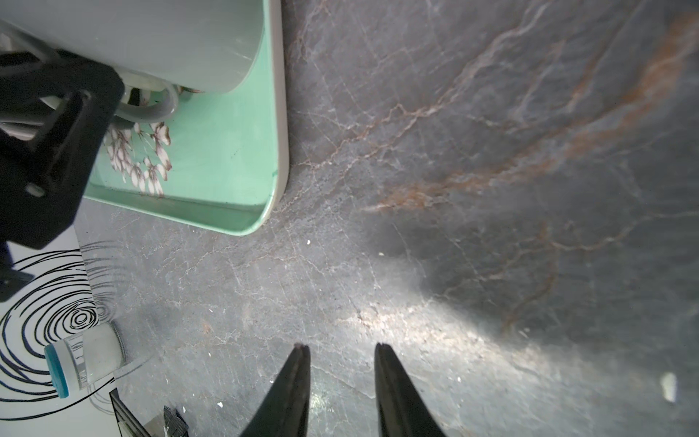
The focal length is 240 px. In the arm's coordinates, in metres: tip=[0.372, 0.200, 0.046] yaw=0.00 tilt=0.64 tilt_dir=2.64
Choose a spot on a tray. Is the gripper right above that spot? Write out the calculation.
Tray: pixel (227, 159)
Going straight down, the gripper lands at: (383, 312)
Error right in the image ≈ -0.115 m
Error up in the image ≈ 0.074 m
Image right, in the arm's axes = (cos(yaw), sin(yaw)) = (cos(0.00), sin(0.00)) = (1.000, 0.000)
Image up, in the arm's axes = (-sin(yaw), cos(yaw)) = (0.000, 1.000)
Move = error right × image right + error up × image up = -0.115 × (1.000, 0.000) + 0.074 × (0.000, 1.000) = (-0.115, 0.074) m
Target = tip + move = (0.372, 0.200) + (-0.115, 0.074) = (0.257, 0.274) m
Length of the move = √((-0.115)² + 0.074²) = 0.137 m
Lined up (within 0.02 m)? 0.137 ≥ 0.02, so no
